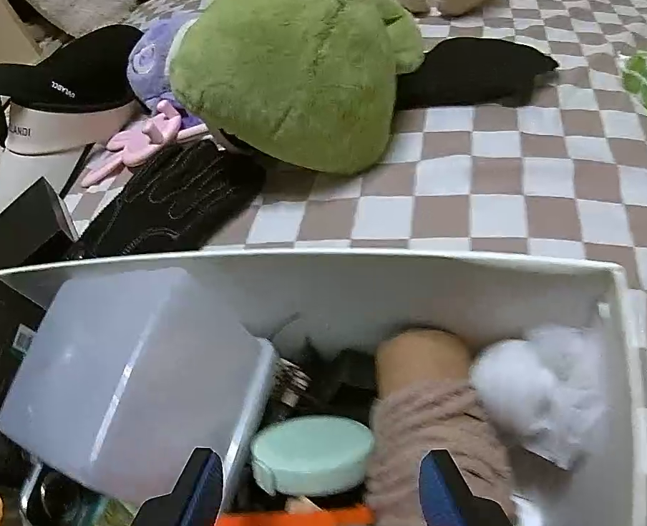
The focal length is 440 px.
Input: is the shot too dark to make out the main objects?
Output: no, it's lit well enough
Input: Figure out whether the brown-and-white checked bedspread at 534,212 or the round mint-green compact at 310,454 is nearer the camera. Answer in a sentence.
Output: Depth-wise, of the round mint-green compact at 310,454 and the brown-and-white checked bedspread at 534,212, the nearer is the round mint-green compact.
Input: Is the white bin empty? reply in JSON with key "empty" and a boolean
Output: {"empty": false}
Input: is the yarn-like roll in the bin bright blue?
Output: no, it's brownish-taupe
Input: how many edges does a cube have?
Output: 12
